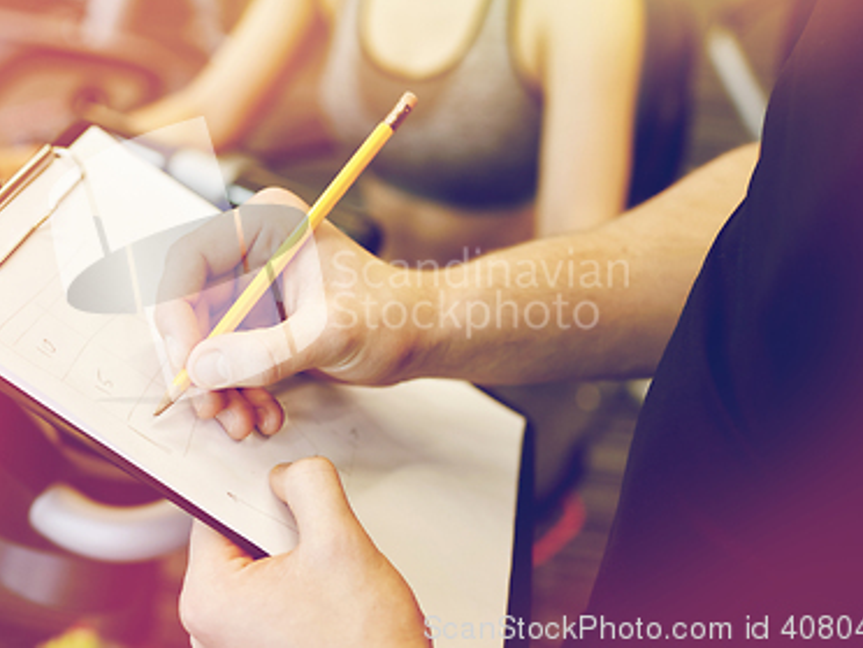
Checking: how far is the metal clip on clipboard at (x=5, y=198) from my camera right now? 347 millimeters
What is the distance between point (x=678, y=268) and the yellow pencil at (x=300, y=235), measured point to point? 221 millimeters
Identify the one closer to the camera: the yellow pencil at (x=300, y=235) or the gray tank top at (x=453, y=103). the yellow pencil
